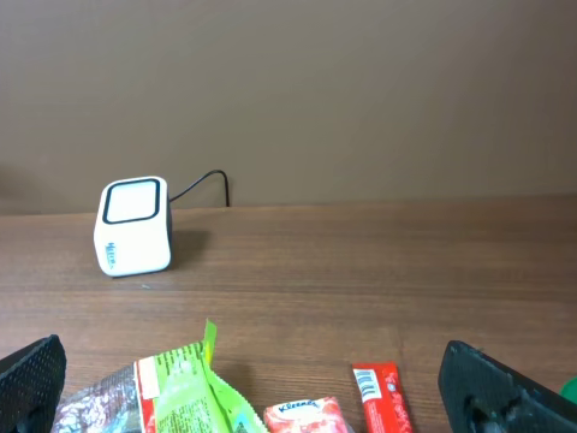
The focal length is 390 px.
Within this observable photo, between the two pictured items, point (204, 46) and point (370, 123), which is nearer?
point (204, 46)

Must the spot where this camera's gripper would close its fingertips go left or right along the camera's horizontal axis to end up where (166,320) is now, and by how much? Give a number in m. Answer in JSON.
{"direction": "left", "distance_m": 0.117}

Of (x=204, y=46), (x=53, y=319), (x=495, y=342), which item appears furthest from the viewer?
(x=204, y=46)

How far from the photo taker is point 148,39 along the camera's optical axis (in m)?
0.531

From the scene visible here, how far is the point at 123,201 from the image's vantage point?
1.601 ft

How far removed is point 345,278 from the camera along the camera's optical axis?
0.445 m

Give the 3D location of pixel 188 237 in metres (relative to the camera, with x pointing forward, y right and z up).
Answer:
(0.555, -0.146, -0.031)

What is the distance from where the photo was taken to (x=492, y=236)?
1.678ft

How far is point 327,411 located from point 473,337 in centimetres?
16.4

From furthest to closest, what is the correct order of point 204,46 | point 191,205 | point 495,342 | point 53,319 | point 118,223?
point 191,205, point 204,46, point 118,223, point 53,319, point 495,342

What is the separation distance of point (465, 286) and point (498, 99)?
0.285 m

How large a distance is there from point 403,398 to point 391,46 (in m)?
0.430

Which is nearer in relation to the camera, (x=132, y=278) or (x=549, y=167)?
(x=132, y=278)

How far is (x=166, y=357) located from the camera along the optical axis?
288mm

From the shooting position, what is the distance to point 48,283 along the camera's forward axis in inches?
18.19

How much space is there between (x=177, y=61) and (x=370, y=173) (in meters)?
0.332

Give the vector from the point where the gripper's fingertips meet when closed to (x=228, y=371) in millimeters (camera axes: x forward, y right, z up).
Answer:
(237, -42, -98)

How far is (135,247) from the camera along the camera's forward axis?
460 mm

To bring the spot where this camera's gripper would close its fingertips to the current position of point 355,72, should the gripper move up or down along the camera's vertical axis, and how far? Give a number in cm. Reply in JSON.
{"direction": "up", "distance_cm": 23.2}

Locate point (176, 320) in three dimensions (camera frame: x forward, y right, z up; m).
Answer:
(0.392, -0.116, -0.107)

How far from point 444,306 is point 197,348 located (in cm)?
24.4

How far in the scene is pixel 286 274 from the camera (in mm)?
457

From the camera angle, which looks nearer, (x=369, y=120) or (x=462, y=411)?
(x=462, y=411)

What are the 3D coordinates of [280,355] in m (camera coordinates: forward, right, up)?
(0.345, -0.008, -0.123)

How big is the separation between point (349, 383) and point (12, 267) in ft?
1.549

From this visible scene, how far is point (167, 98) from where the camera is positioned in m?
0.569

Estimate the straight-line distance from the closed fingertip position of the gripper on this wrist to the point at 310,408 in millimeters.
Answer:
200
